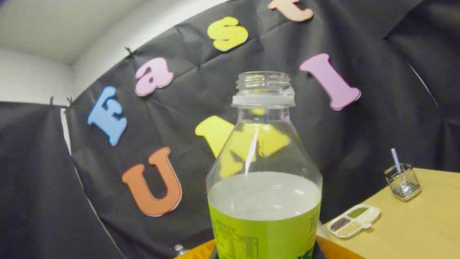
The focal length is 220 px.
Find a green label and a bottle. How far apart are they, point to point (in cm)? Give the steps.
Green label: at (264, 247), depth ≈ 9.7 cm
Bottle: at (264, 177), depth ≈ 9.9 cm
Offset in the image plane ≈ 4.1 cm
Depth offset = 9.9 − 9.7 = 0.2 cm
Straight-line distance = √(offset in the image plane² + depth offset²) = √(4.1² + 0.2²) = 4.1 cm
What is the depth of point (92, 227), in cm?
75.1
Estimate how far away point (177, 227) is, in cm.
85.0
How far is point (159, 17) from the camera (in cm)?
99.4
